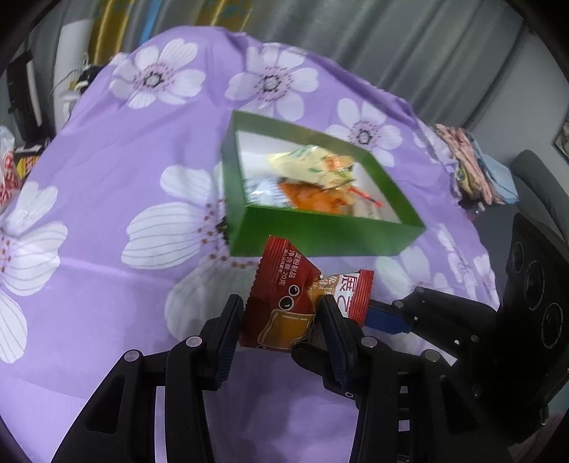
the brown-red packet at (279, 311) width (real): 3.2 cm.
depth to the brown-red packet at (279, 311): 10.2 cm.
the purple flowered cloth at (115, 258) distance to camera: 15.1 cm.
